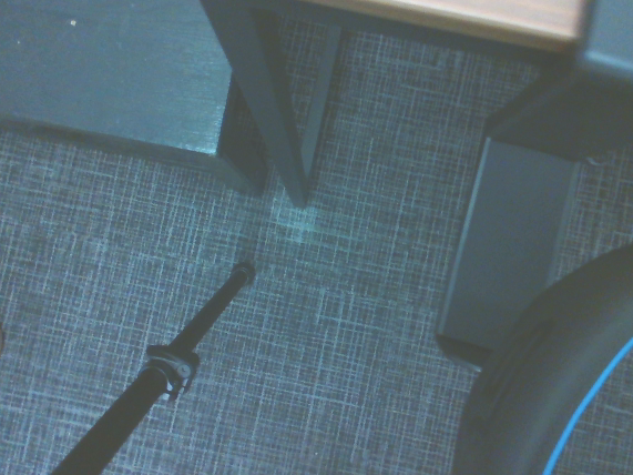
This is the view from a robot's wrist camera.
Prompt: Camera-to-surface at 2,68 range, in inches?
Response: 19.7 inches.

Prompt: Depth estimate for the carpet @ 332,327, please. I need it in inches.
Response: 37.6 inches.

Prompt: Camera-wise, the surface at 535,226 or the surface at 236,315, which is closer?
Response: The surface at 535,226.

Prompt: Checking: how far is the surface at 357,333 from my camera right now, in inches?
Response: 37.6 inches.

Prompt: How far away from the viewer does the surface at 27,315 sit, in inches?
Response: 38.5 inches.

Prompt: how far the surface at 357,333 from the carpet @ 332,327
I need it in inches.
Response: 1.5 inches.

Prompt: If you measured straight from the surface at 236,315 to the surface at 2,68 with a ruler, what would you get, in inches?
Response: 20.9 inches.

